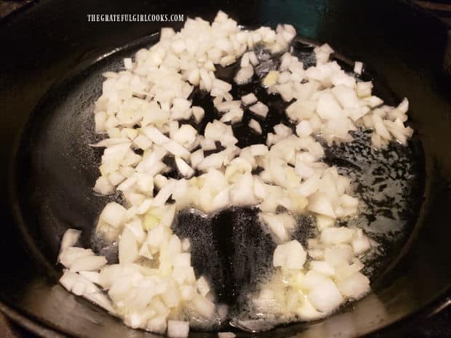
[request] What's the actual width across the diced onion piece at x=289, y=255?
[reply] 1.2 cm
